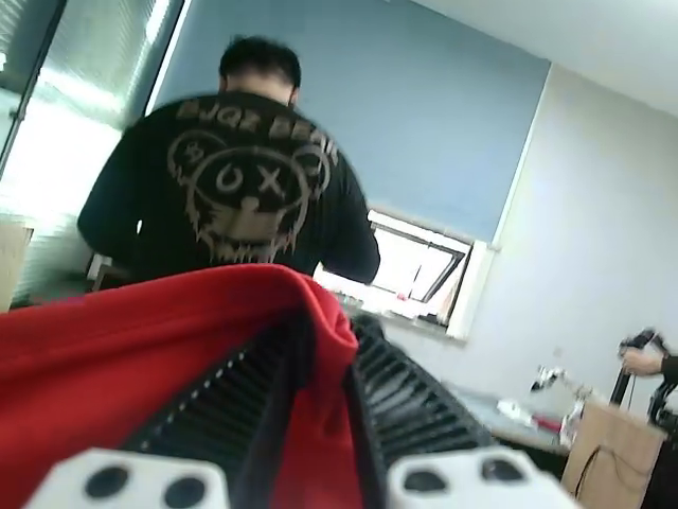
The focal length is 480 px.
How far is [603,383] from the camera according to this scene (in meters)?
2.79

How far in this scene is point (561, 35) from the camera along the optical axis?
2.59 meters

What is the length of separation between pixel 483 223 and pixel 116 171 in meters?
2.11

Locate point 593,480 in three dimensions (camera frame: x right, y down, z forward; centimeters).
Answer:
(92.3, 85.7, 181.7)

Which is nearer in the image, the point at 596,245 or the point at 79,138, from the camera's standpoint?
the point at 79,138

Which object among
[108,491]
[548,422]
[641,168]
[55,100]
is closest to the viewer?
[108,491]

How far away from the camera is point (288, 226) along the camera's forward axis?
0.98 meters

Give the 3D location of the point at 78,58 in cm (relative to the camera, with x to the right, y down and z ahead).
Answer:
(-96.9, -69.9, 170.7)

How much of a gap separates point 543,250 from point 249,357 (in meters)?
2.88

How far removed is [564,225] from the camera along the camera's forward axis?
2771 millimetres

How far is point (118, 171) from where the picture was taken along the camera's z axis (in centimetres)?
98.9

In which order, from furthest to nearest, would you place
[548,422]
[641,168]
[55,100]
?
[641,168] → [548,422] → [55,100]

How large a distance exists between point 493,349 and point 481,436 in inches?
109.87

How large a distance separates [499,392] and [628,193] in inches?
54.97

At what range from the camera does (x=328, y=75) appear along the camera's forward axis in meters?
2.57

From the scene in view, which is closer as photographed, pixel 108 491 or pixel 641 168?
pixel 108 491

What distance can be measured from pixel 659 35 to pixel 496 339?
1.77 metres

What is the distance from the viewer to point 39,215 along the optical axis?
5.680ft

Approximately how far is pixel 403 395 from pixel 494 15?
2.93 metres

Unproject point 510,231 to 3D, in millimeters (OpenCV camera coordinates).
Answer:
(911, -133, 2730)

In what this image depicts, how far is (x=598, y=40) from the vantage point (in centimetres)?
255.4

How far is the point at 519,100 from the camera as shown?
272.9 cm
